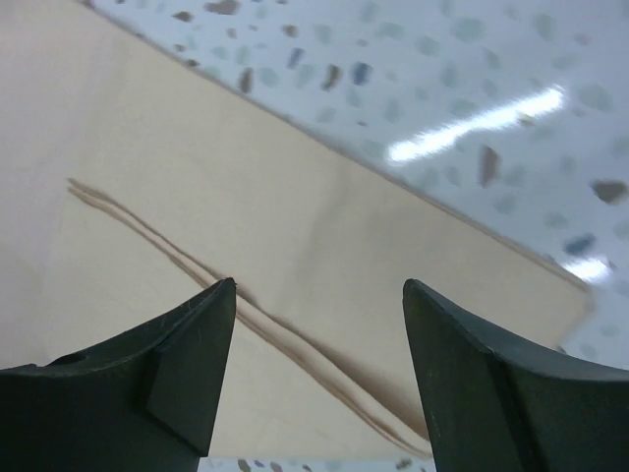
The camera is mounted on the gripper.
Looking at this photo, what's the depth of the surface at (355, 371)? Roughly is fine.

Approximately 13 inches

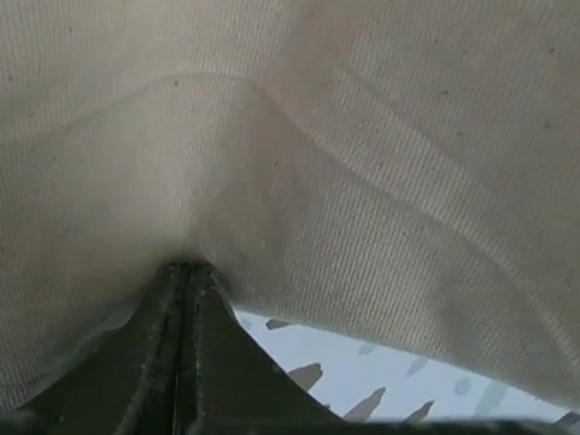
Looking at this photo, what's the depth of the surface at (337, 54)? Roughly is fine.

Approximately 5 inches

